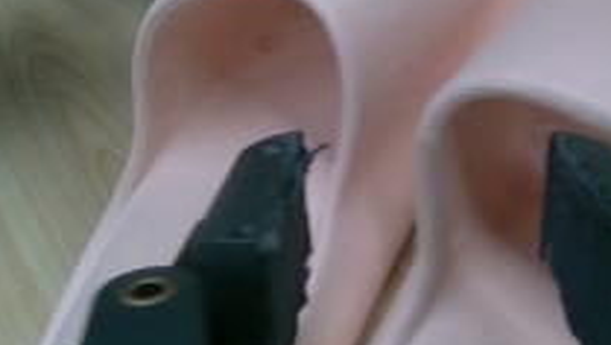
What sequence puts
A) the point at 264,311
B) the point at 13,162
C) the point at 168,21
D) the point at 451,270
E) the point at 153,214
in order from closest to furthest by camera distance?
1. the point at 264,311
2. the point at 451,270
3. the point at 168,21
4. the point at 153,214
5. the point at 13,162

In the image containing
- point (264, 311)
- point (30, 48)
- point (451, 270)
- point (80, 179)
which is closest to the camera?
point (264, 311)

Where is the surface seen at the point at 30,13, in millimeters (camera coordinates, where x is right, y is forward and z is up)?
(-143, 349, 85)

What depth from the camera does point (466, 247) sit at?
179mm

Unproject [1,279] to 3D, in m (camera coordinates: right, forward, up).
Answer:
(-0.114, 0.256, -0.040)

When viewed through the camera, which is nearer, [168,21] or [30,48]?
[168,21]

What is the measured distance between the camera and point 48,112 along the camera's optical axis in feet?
0.982

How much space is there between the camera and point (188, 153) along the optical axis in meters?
0.232

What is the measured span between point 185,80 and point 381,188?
0.083m

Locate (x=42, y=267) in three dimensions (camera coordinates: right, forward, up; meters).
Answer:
(-0.097, 0.252, -0.035)

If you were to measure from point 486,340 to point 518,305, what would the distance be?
0.044 ft

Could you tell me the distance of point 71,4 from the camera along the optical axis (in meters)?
0.339

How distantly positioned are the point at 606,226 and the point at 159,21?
161 mm

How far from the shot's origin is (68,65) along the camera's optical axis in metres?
0.313

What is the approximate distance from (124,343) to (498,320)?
133 mm

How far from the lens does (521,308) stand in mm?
174

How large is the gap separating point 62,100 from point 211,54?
0.109m

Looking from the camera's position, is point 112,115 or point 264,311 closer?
point 264,311

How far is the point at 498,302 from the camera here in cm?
17.7

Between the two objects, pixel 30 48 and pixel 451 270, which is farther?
pixel 30 48

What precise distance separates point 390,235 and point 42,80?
0.665ft

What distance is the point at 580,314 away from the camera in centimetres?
8.6

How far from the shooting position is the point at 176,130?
0.233 metres
